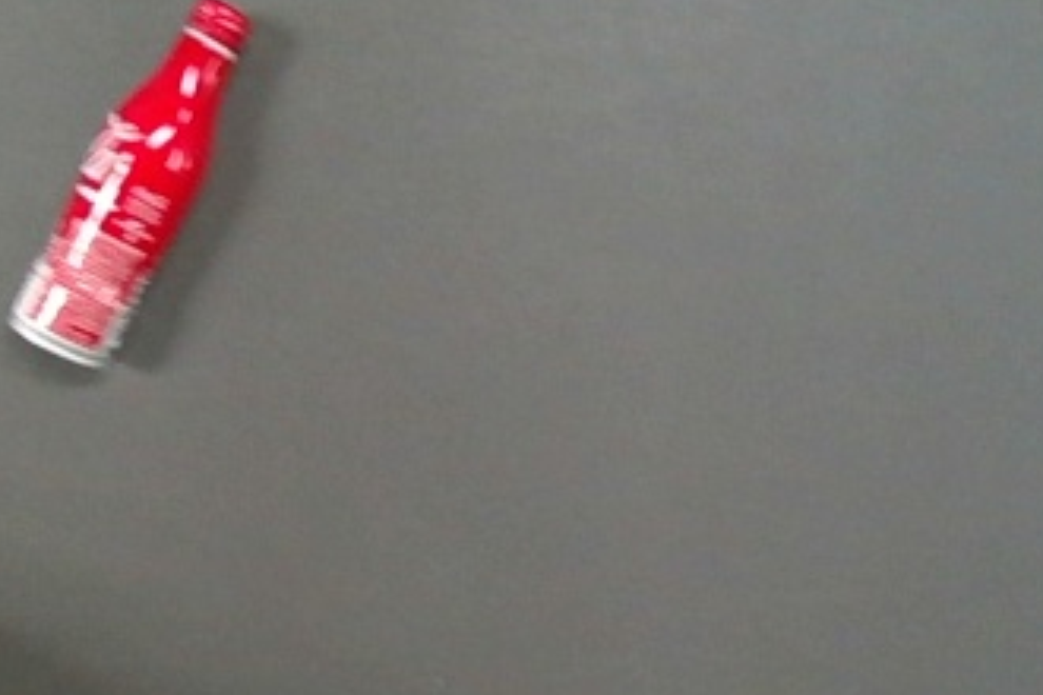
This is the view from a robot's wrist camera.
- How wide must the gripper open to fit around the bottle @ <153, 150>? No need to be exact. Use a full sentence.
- From the image, the width of the bottle @ <153, 150> is estimated at 5 cm.
